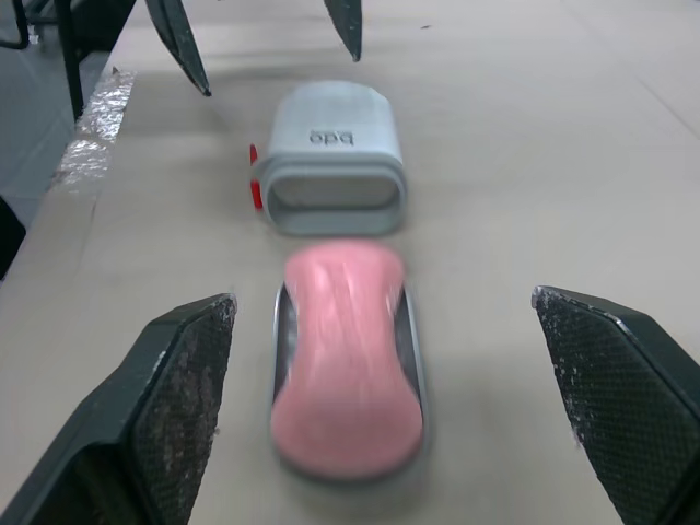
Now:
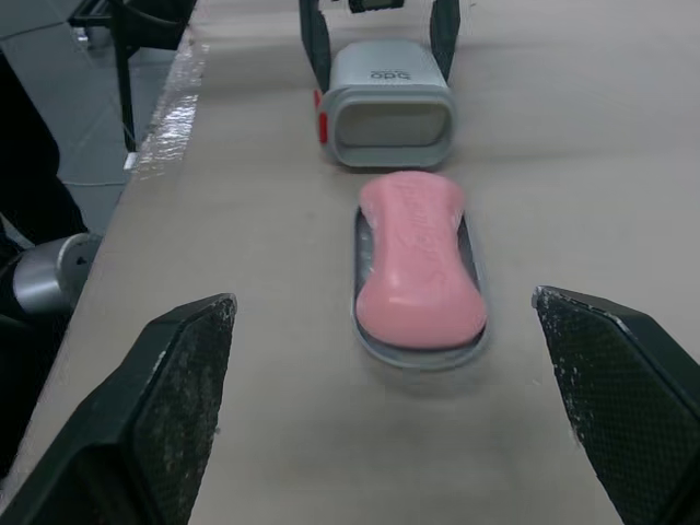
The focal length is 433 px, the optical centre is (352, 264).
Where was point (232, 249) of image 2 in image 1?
[137, 332]
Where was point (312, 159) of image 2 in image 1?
[240, 212]
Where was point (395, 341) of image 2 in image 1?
[314, 468]
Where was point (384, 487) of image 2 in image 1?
out of view
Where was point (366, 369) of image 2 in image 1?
[285, 492]
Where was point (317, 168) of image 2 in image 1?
[246, 225]
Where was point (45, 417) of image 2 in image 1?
out of view
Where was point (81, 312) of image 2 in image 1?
out of view
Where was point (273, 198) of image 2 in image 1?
[192, 263]
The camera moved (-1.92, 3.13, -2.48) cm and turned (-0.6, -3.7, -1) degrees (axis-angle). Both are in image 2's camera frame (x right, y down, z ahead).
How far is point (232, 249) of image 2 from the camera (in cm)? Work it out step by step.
Match in image 1: (137, 332)
Lens distortion: small
Without the rotation = (137, 332) rotated by (0.6, 3.7, 1) degrees = (170, 322)
Shift in y = 322 - 249 = 73 px
Pixels from centre = 322 - 264 = 58 px
Depth = (focal length * move down - pixels from centre * move ahead) / shift = (433 * 3.13 - 58 * (-2.48)) / 73 = (1355.29 - (-143.84)) / 73 = 1499.13 / 73 = 20.5 cm
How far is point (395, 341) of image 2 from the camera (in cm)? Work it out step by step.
Match in image 1: (314, 468)
Lens distortion: small
Without the rotation = (314, 468) rotated by (0.6, 3.7, 1) degrees = (339, 461)
Shift in y = 461 - 341 = 120 px
Pixels from centre = 461 - 264 = 197 px
Depth = (focal length * move down - pixels from centre * move ahead) / shift = (433 * 3.13 - 197 * (-2.48)) / 120 = (1355.29 - (-488.56)) / 120 = 1843.85 / 120 = 15.4 cm
